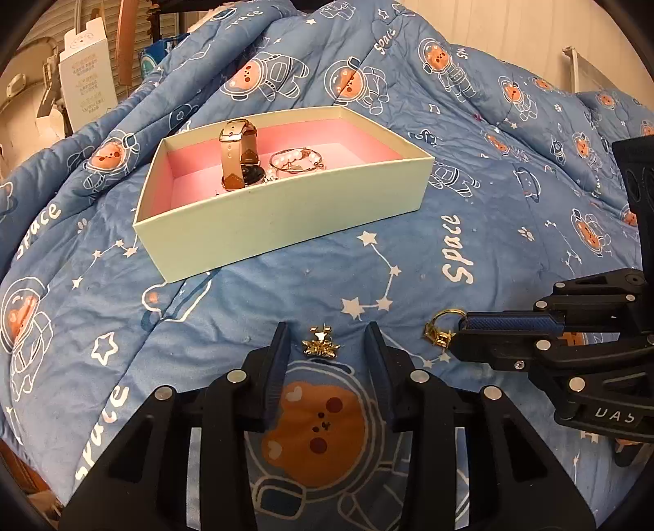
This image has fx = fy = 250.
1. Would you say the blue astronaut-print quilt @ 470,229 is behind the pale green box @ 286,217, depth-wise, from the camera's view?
yes
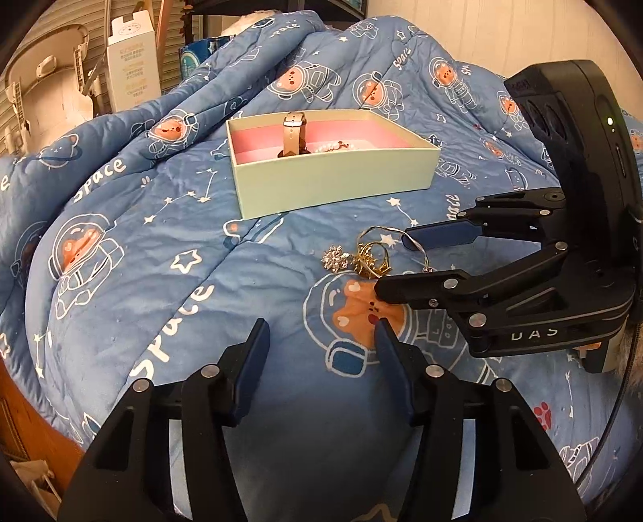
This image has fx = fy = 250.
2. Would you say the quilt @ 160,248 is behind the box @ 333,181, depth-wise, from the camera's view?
no
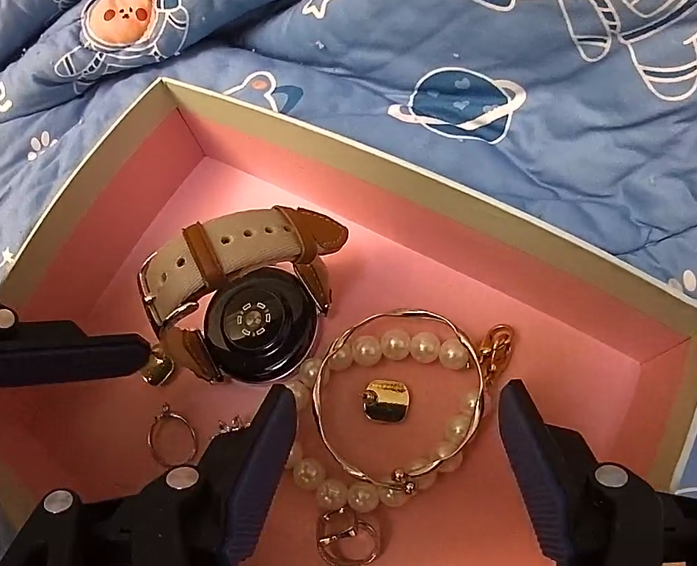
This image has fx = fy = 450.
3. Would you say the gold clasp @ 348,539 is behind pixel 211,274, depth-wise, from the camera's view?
yes
